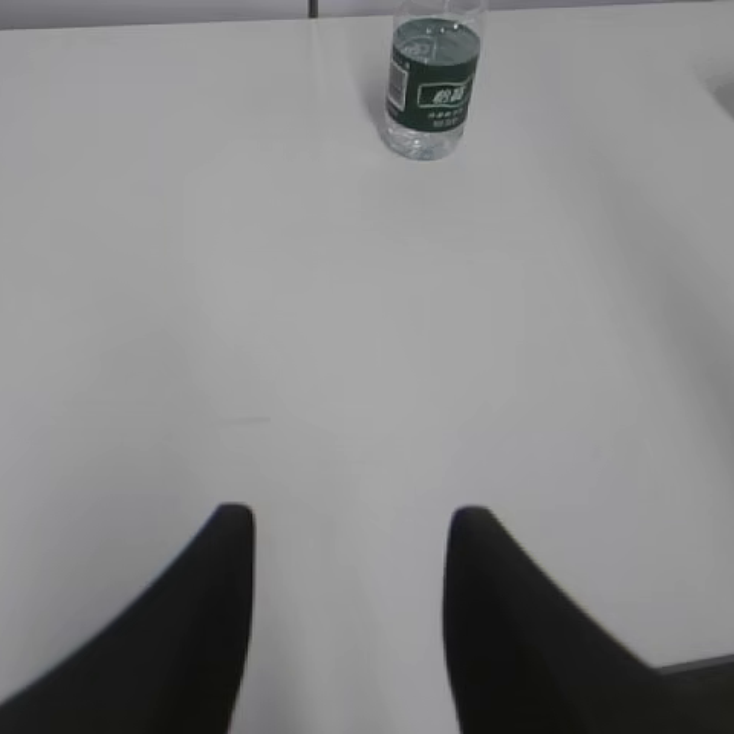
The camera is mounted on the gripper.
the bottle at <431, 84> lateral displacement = right 54 mm
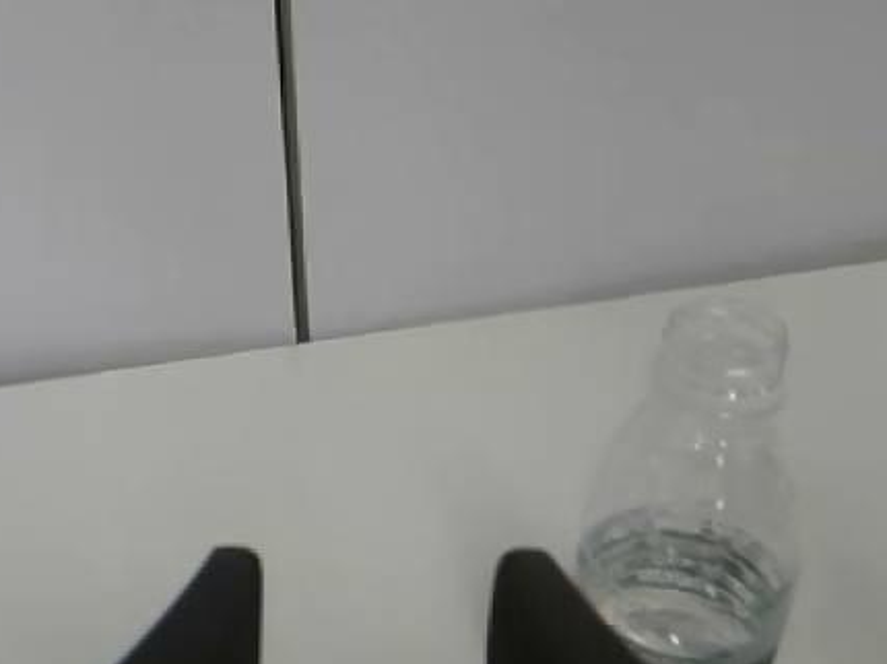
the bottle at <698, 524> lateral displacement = right 86 mm
